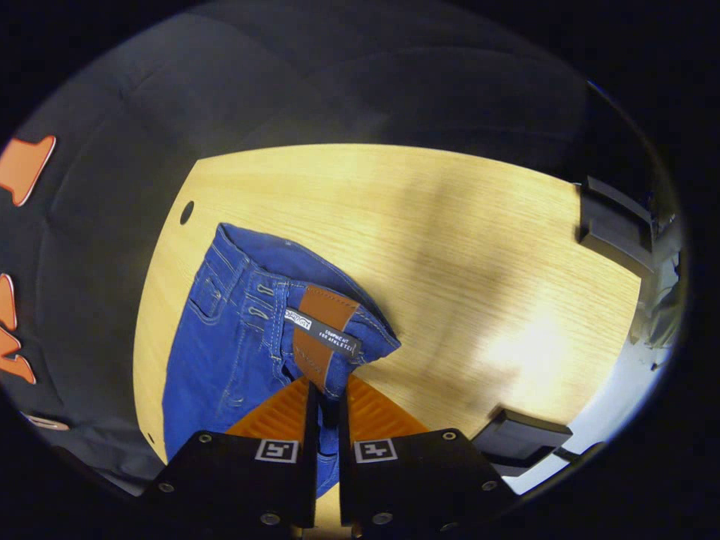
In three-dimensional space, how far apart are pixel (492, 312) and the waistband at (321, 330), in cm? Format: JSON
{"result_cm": 11.3}
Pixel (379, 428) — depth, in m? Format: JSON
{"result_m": 0.078}
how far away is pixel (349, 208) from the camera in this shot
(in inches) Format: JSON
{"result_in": 8.3}
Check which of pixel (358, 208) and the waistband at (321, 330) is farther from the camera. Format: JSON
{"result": "pixel (358, 208)"}
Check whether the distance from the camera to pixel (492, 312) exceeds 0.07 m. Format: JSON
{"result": true}
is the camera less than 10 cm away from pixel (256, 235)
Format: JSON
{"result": false}
